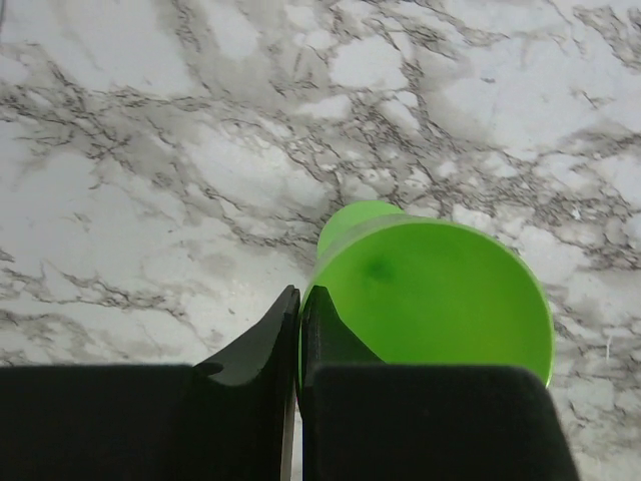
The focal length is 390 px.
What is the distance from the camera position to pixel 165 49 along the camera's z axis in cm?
28.7

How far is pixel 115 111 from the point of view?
293mm

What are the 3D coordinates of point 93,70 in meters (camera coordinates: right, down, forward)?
(-0.171, -0.130, 0.288)

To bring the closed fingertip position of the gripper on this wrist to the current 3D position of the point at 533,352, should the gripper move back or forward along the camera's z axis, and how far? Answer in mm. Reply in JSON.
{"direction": "back", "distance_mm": 26}

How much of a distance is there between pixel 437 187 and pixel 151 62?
23.5 cm

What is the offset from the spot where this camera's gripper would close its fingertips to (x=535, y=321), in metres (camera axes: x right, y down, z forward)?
(0.074, 0.005, -0.027)

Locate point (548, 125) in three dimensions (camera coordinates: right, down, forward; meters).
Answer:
(0.173, -0.092, 0.300)

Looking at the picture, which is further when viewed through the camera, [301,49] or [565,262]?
[565,262]

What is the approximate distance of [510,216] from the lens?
31.0 cm

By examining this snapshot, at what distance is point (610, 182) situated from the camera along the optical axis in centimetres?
30.7

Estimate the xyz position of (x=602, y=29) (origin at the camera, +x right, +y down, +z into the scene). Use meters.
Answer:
(0.207, -0.161, 0.289)

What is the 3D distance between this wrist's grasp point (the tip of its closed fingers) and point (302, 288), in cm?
16.9

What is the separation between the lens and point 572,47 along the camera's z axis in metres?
0.29

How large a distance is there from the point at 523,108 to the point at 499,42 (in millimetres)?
52

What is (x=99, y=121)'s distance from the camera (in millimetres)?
294

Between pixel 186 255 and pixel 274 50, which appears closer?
pixel 274 50

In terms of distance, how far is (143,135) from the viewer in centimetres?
29.6

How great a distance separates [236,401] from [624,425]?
0.43m

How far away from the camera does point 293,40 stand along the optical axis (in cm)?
28.7

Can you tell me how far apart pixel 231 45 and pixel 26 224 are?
0.21 m

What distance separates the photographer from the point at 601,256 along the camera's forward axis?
31.7 cm

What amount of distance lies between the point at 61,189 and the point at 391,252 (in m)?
0.27

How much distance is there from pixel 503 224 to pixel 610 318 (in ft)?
0.41

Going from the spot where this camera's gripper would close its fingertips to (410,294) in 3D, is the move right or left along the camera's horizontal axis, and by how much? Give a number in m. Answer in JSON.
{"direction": "right", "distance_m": 0.048}
